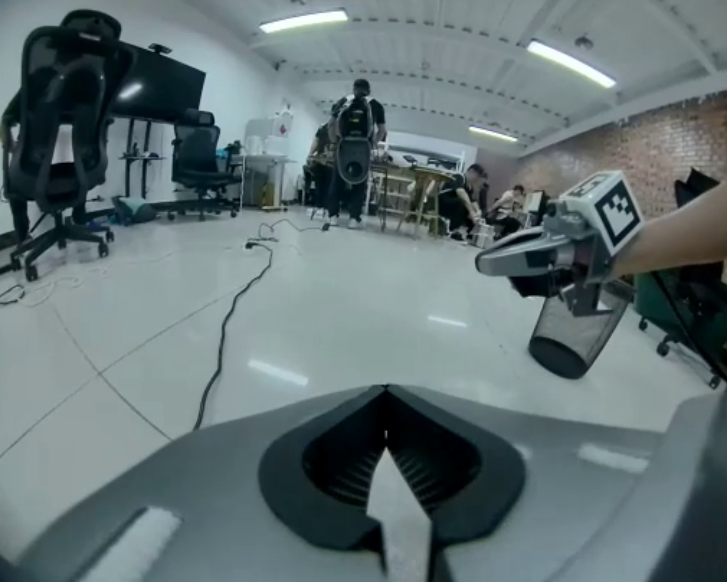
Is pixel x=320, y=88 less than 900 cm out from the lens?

Yes

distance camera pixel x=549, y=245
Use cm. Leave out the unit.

18.1

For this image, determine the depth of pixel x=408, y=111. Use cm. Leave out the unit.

447.5

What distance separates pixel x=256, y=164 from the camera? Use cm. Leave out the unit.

311.9

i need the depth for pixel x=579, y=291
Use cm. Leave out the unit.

18.4

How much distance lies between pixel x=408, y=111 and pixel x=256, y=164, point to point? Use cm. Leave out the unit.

402.2

